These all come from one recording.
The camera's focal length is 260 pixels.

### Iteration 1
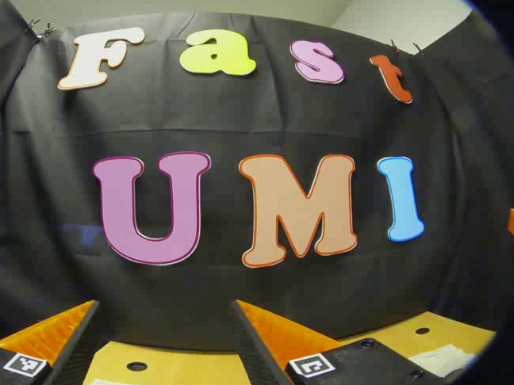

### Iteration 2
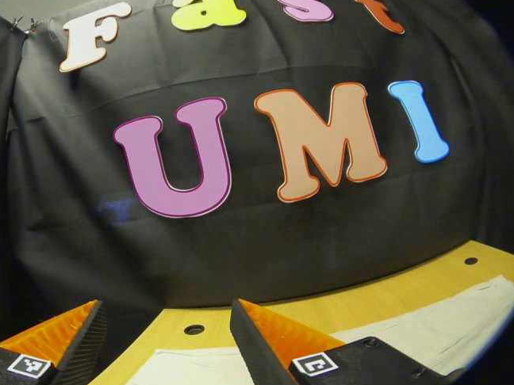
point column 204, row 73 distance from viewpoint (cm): 58.4

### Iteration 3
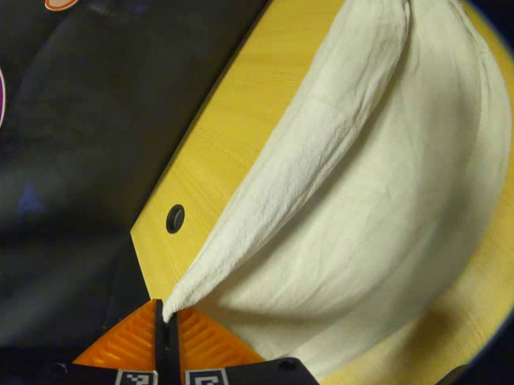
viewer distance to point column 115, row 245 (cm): 53.1
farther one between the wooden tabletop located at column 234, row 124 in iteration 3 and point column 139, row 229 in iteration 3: point column 139, row 229 in iteration 3
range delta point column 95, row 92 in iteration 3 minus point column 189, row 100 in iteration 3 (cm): -15.6
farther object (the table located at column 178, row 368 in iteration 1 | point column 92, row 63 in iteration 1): point column 92, row 63 in iteration 1
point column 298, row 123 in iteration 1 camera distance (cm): 66.9
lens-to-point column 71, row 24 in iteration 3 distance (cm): 24.8
